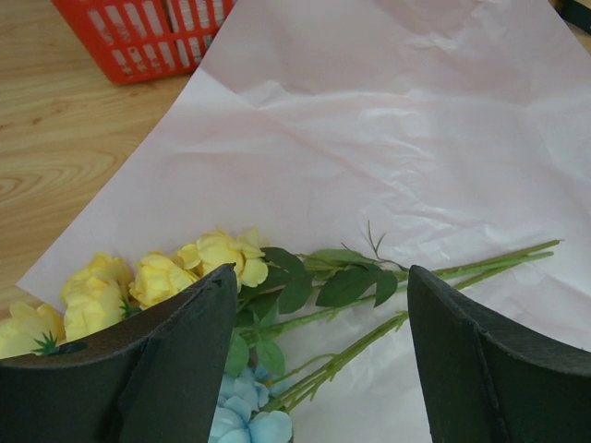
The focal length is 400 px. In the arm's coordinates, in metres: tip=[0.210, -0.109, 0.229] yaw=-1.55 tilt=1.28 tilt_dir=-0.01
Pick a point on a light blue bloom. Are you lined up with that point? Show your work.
Light blue bloom: at (270, 426)
Where the gripper would land if lowered straight down: (290, 339)
Offset right in the picture ≈ -0.014 m
Offset up in the picture ≈ -0.065 m
Picture right, in the arm's axes = (cos(yaw), sin(yaw)) = (cos(-1.55), sin(-1.55)) = (0.021, -1.000)
Picture up, in the arm's axes = (-sin(yaw), cos(yaw)) = (1.000, 0.021)
Move = offset right × picture right + offset up × picture up = -0.014 × (0.021, -1.000) + (-0.065) × (1.000, 0.021) = (-0.065, 0.013) m
New position = tip + move = (0.210, -0.109) + (-0.065, 0.013) = (0.145, -0.096) m
Length of the move = √((-0.065)² + 0.013²) = 0.066 m
Lined up (within 0.02 m)? 0.066 ≥ 0.02, so no
